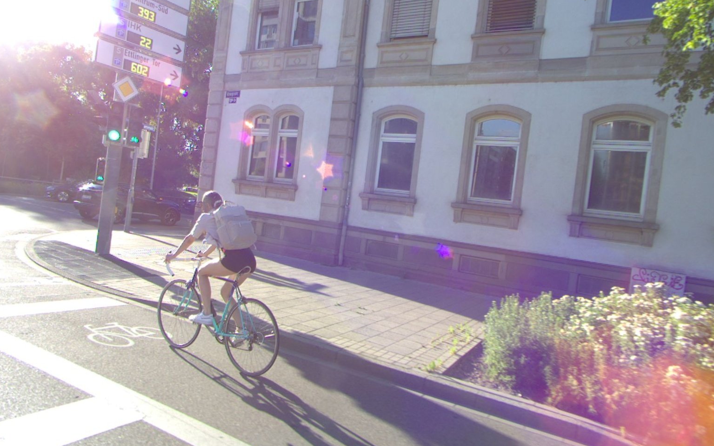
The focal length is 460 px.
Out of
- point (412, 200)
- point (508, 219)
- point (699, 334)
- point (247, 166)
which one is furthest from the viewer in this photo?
point (247, 166)

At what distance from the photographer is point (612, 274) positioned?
28.2ft

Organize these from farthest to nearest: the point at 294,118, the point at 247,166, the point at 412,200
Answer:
the point at 247,166 > the point at 294,118 > the point at 412,200

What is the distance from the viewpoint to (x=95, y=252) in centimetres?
1006

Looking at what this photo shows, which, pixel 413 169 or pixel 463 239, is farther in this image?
pixel 413 169

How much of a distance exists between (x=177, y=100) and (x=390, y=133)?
829 inches

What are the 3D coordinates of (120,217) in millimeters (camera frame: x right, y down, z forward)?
(-9106, -222, 17816)

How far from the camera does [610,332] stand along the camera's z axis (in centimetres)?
451

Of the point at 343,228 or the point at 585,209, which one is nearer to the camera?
the point at 585,209

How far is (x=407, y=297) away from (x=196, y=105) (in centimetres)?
2677

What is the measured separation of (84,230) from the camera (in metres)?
14.5

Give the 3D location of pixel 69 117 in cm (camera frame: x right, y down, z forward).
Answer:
(-1743, -614, 2800)

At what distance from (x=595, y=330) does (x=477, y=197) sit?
20.5 feet

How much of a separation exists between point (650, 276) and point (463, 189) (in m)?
3.89

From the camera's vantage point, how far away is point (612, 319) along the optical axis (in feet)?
14.8

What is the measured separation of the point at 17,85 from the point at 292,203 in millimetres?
52710

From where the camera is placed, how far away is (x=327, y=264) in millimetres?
11520

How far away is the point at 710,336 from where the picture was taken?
399 cm

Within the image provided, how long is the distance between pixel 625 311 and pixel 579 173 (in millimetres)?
4727

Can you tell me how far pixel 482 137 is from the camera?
10.1 meters

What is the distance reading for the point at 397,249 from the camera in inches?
437

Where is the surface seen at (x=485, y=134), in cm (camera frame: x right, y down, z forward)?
(285, -189, 1014)

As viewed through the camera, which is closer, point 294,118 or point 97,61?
point 97,61
